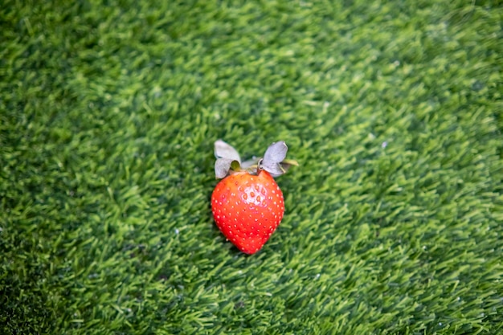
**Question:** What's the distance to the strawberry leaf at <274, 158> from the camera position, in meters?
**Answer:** ~0.301 meters

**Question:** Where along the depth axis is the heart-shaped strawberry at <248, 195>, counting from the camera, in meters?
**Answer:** ~0.296 meters

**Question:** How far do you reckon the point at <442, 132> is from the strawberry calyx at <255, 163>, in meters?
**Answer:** ~0.098 meters

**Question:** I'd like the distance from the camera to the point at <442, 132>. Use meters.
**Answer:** ~0.348 meters

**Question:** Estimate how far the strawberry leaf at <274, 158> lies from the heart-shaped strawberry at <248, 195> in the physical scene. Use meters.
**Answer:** ~0.019 meters

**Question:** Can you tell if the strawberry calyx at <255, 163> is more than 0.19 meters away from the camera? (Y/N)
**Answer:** Y

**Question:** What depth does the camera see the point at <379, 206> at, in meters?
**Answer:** ~0.331 meters

